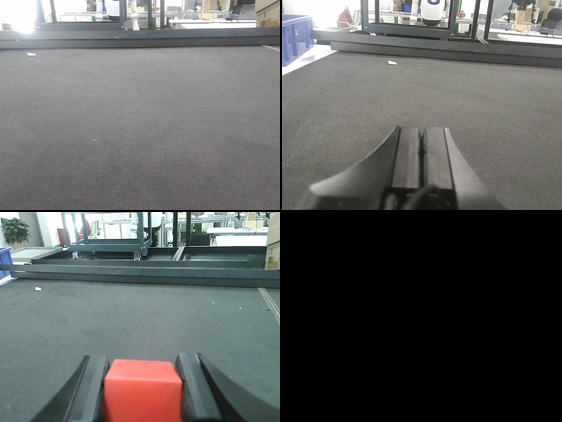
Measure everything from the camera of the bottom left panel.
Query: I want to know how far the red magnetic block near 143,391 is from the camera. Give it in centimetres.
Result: 8.9 centimetres or so.
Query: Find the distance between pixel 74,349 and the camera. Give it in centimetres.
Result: Approximately 60.5 centimetres.
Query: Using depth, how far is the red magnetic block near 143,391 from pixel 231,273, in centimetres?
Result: Somewhere around 92.0 centimetres.
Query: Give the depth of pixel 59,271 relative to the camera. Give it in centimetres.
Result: Somewhere near 113.2 centimetres.
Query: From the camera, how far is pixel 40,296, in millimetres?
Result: Estimated at 967 millimetres.
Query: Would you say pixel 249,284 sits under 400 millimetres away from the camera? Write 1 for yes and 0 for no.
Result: 0
